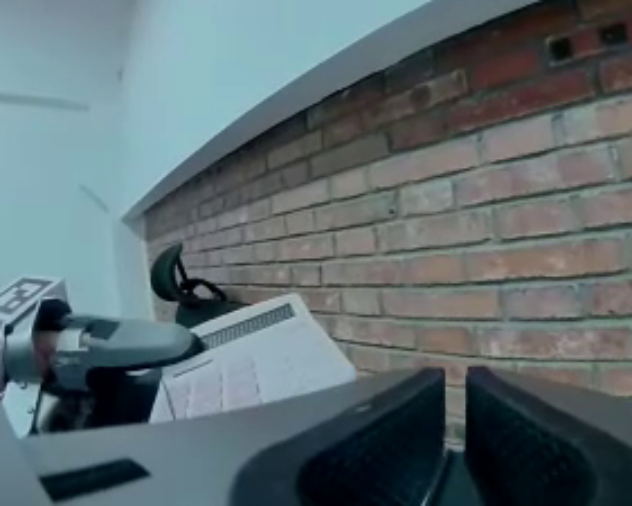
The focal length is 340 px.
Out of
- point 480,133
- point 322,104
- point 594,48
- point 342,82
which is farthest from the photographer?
point 322,104

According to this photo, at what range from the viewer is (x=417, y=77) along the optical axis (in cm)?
52.5

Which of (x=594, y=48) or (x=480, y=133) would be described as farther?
(x=480, y=133)

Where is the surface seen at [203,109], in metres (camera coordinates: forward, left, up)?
(0.895, 0.313, 0.361)

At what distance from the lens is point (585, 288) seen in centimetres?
34.3

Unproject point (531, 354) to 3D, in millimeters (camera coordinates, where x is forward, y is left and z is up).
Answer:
(415, -294, -159)

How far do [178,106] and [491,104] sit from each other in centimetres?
97.6

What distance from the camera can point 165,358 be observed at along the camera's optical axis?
0.904ft

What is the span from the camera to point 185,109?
3.333ft

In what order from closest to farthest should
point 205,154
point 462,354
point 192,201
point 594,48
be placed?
1. point 594,48
2. point 462,354
3. point 205,154
4. point 192,201

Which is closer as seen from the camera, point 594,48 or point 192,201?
point 594,48

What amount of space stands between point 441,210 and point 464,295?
143mm

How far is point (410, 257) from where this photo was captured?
57.8 centimetres

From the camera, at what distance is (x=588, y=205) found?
329 mm

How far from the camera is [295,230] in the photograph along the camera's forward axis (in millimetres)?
850

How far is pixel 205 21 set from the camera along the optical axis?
2.938 feet

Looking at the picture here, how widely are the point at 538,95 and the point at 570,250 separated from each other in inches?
8.92

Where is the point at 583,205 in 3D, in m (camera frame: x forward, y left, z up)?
(0.333, -0.331, 0.053)

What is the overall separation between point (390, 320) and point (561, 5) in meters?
0.605

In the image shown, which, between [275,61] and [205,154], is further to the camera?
[205,154]

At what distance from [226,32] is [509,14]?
2.229 feet

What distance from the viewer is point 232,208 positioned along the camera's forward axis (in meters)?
1.127

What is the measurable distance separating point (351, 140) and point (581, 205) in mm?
458
